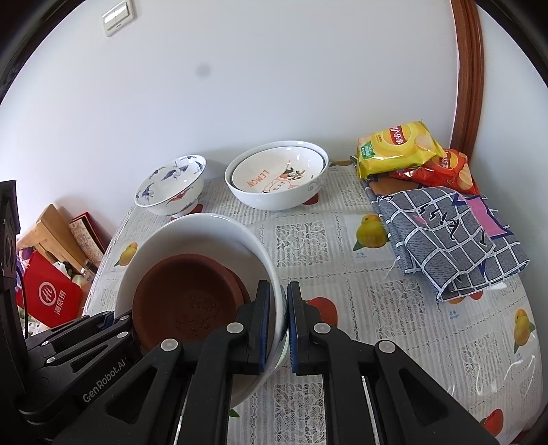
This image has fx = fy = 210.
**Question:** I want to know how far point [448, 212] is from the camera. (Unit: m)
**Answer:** 0.260

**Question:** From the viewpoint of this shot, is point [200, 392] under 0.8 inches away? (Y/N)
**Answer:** N

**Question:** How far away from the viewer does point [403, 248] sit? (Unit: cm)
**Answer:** 25.8

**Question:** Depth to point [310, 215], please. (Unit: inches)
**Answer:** 14.1

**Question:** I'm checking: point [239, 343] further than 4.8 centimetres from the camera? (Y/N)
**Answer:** Y

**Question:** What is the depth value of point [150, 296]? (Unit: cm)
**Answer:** 11.1

